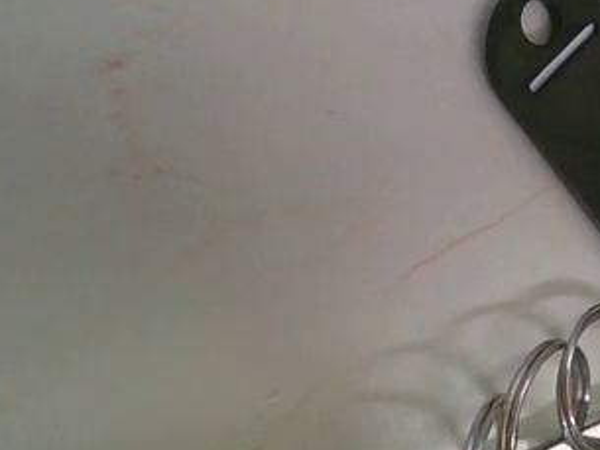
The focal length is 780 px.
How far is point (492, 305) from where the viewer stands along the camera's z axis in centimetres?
10.9

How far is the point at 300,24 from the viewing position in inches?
3.91

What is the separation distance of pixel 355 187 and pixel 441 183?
12mm

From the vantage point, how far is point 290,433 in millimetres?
105

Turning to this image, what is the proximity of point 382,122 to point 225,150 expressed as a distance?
0.021 m

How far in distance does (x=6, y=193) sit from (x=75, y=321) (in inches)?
0.66

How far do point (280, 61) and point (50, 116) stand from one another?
0.091 ft

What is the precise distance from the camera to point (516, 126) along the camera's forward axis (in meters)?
0.107

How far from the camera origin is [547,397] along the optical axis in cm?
11.2

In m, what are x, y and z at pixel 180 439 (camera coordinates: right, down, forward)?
(-0.015, 0.027, 0.101)

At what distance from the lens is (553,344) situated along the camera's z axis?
111 millimetres

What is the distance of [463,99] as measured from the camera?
0.105 meters

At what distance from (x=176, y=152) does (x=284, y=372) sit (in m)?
0.032

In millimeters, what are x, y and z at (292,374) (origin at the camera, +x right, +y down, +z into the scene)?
(-1, 20, 104)

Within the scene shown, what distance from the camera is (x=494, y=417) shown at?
110mm

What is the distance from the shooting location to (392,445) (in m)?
0.108

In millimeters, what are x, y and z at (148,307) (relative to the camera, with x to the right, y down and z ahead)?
(-18, 10, 99)
